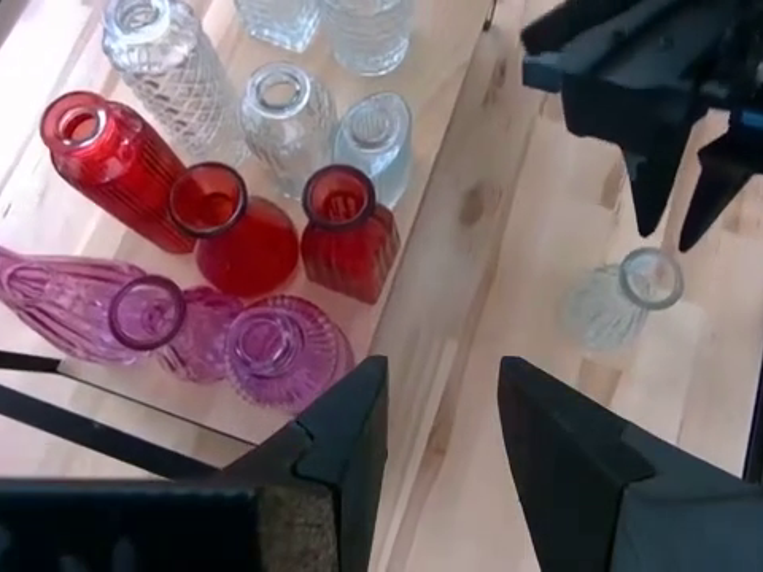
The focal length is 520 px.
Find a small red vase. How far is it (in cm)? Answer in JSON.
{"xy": [239, 224], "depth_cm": 27.4}
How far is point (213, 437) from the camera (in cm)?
38.2
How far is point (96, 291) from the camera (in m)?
0.29
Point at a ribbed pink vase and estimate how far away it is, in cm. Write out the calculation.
Location: (290, 348)
Opposite edges: (239, 389), (326, 315)
Apparent size = sqrt((326 - 239)**2 + (389 - 315)**2) = 114 px
Real size ~ 5.7 cm
Depth = focal length * real size / apparent size = 520 * 5.7 / 114 = 26.0 cm
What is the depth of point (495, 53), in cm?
46.2
